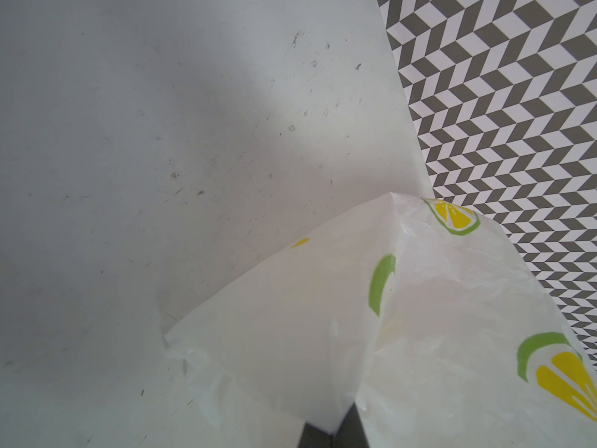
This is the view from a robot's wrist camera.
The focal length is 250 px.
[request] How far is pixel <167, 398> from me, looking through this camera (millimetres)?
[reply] Approximately 133 millimetres.
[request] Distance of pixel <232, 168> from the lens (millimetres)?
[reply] Approximately 170 millimetres.
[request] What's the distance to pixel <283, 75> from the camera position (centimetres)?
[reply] Approximately 21.0 centimetres.
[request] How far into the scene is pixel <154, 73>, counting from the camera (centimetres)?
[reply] Approximately 14.3 centimetres.
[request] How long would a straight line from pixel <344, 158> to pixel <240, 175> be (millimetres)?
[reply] Approximately 129 millimetres.
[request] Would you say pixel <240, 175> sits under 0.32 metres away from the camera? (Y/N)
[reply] Y.
